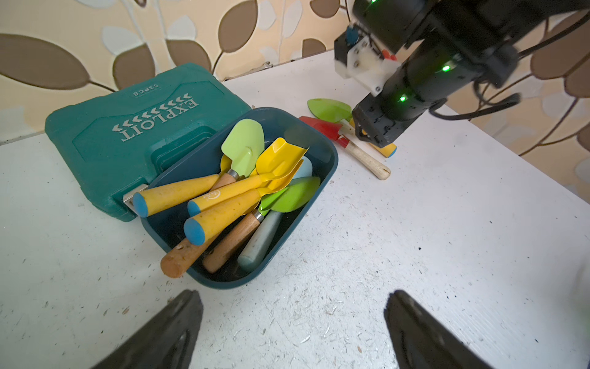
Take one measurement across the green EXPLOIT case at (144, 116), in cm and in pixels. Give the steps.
True size ≈ 25.5 cm
Endpoints: (77, 180), (199, 66)
Apparent size = √((199 − 77)² + (180 − 66)²) = 167 px
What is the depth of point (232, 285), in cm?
19.6
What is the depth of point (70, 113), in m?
0.291
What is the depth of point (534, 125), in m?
0.476
